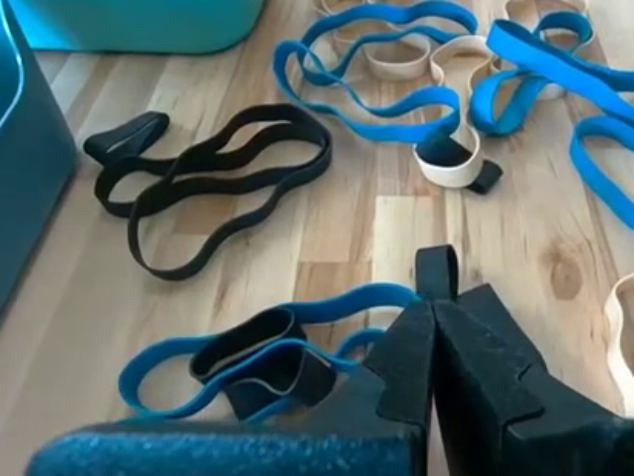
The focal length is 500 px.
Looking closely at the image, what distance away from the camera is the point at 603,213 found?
281 millimetres

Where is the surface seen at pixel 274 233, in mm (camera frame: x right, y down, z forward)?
(-24, -3, 310)

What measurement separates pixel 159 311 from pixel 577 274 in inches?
9.22

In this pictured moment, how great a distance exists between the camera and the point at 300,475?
3.6cm

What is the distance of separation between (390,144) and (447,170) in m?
0.058

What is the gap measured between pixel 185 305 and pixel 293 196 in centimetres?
9.3

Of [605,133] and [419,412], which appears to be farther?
[605,133]

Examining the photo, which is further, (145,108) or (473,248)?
(145,108)

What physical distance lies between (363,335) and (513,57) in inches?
9.01

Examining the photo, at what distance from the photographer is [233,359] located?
25.4cm

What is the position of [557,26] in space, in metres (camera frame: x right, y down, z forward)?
(0.195, -0.172, 0.379)

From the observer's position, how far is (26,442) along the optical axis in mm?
259

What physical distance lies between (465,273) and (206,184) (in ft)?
0.565

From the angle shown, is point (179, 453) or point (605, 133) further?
point (605, 133)

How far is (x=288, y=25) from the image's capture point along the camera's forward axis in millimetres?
437

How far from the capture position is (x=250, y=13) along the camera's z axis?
0.419 meters

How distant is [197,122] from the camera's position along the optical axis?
380 millimetres

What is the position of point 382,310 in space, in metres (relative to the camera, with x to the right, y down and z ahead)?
(0.036, 0.039, 0.268)

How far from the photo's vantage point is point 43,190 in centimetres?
32.7

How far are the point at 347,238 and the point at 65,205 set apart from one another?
18.7cm

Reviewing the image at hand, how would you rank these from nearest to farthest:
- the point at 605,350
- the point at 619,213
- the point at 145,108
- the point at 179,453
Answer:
the point at 179,453 < the point at 605,350 < the point at 619,213 < the point at 145,108

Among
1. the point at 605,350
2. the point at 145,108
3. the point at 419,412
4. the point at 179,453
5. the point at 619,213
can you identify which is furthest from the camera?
the point at 145,108

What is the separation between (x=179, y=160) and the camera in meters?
0.317
